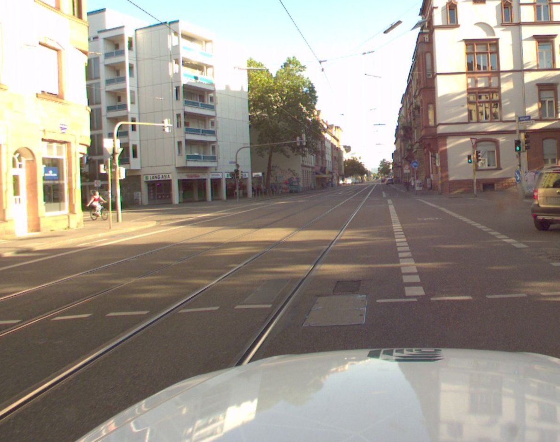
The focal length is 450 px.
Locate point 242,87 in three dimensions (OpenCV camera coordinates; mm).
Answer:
(-4026, -16357, 57776)

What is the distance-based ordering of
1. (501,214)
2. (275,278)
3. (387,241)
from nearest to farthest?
(275,278) → (387,241) → (501,214)

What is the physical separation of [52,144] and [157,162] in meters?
30.6

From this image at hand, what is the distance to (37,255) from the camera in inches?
556

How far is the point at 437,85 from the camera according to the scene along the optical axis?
3377cm

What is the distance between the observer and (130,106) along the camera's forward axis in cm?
5108

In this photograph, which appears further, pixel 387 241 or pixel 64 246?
pixel 64 246

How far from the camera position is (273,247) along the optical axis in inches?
447

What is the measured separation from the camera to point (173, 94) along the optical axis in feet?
161

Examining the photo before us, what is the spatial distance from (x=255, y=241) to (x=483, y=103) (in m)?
28.3

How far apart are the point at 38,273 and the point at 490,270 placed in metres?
8.92

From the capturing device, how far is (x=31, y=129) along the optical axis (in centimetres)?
1902

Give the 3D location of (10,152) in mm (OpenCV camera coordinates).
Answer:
(-8681, -2430, 18158)

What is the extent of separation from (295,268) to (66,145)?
52.3 feet

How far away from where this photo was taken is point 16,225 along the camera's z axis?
18976mm

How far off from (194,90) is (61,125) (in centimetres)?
3287

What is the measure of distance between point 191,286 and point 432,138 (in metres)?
32.2

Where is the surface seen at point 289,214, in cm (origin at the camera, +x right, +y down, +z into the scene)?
(69, -34, 2285)

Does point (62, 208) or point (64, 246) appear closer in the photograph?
point (64, 246)

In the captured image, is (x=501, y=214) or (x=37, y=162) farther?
(x=37, y=162)

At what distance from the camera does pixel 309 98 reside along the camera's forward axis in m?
67.9

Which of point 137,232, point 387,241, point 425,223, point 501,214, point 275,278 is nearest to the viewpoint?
point 275,278

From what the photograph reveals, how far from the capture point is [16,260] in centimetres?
1329
